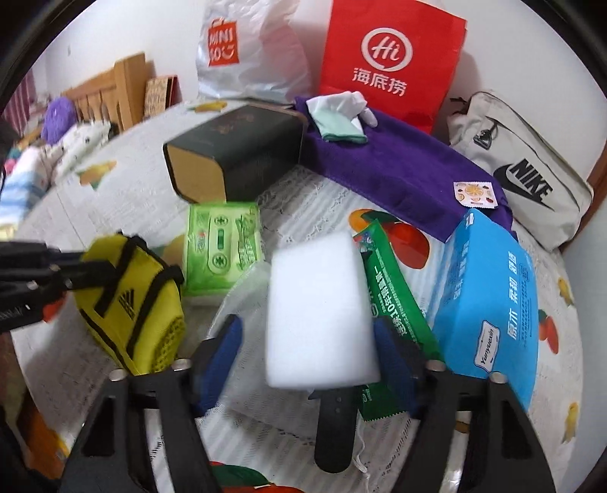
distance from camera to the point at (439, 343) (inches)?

~4.2 inches

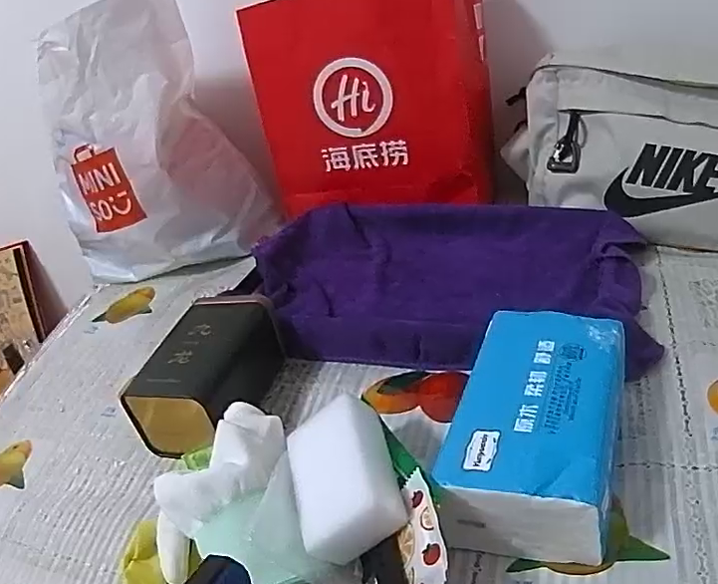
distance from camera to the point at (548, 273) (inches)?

~20.9 inches

